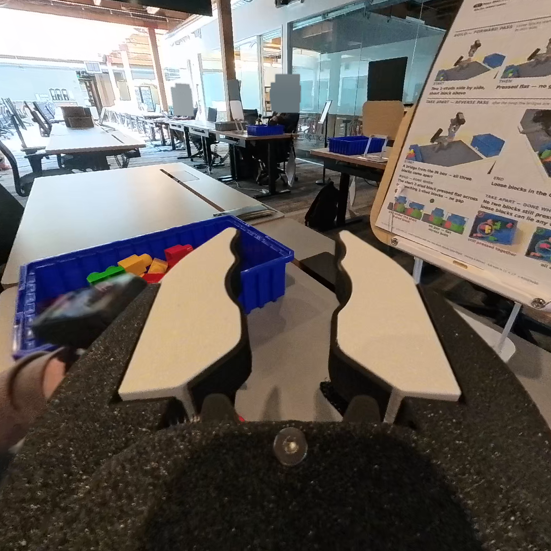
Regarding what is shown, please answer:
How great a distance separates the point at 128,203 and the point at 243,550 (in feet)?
4.126

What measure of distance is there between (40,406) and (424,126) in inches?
22.70

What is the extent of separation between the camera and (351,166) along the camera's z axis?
6.781ft

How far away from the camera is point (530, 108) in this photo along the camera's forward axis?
296 mm

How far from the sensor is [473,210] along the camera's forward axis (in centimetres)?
35.2

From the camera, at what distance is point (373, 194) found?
3718mm

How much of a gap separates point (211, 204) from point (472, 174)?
92.9 centimetres

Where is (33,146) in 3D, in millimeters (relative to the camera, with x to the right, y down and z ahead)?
(-2480, -1351, 2925)

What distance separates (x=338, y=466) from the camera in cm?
4.8

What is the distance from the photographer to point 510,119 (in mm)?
311

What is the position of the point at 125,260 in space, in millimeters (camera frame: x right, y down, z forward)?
(-307, -37, 598)

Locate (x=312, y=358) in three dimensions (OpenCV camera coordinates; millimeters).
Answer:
(61, 128, 458)

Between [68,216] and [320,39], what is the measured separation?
540.2 cm

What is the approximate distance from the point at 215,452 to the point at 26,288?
1.901 ft

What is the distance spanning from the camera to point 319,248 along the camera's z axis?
0.771 meters

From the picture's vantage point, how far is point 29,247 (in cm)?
80.8

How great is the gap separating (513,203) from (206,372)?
1.346 ft

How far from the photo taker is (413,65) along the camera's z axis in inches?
132.97
